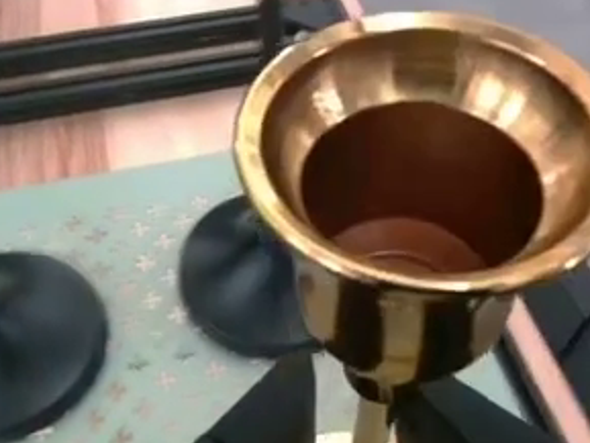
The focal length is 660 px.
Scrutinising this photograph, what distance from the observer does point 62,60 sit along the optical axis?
0.523 meters

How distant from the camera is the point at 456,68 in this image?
0.301ft

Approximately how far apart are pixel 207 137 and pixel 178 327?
28.6cm

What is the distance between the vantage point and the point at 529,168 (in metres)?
0.089

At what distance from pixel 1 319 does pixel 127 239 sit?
5.7 cm

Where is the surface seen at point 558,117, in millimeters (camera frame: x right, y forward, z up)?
(34, 86, 13)

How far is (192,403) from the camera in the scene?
20.0cm

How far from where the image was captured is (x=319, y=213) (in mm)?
94

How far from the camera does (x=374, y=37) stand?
90 millimetres

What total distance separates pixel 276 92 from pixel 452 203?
3.2 cm

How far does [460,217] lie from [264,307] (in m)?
0.117

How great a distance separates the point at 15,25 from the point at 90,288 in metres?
0.425

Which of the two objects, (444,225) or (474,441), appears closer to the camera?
(474,441)

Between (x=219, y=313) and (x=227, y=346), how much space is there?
0.43 inches

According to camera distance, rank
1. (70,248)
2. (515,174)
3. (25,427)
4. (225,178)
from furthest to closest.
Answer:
(225,178), (70,248), (25,427), (515,174)

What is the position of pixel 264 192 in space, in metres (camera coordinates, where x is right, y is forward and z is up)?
(-0.003, 0.074, 0.003)

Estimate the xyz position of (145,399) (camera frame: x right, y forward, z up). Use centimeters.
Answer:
(-4.6, 20.1, -5.5)

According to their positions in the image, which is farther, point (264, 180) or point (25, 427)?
point (25, 427)

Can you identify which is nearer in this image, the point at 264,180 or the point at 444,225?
the point at 264,180

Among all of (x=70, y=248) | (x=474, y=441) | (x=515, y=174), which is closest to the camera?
(x=474, y=441)

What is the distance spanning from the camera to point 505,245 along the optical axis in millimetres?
92

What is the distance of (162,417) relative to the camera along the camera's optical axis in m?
0.197

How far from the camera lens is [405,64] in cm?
9.2
